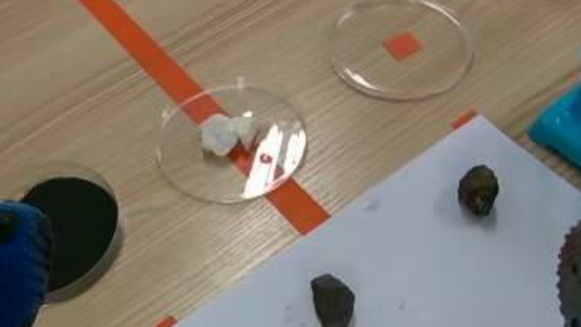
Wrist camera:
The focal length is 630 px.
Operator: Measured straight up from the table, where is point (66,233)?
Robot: 0.0 inches
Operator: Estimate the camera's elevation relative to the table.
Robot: 11.6 inches
